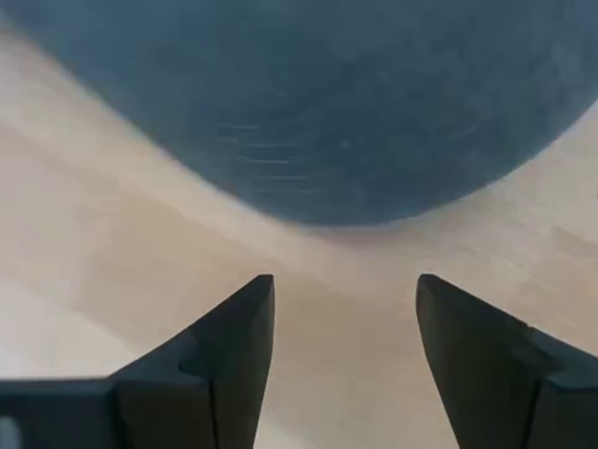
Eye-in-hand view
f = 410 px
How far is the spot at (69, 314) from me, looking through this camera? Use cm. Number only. 14.5
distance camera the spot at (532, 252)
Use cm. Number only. 11.8
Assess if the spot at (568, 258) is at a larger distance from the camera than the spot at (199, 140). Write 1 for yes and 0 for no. 0
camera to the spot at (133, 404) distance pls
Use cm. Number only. 3.5
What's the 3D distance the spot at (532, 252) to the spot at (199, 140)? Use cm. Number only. 11.1
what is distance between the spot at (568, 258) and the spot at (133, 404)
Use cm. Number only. 12.5
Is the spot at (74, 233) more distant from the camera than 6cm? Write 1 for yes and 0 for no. 1
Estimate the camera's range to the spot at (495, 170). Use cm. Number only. 12.1
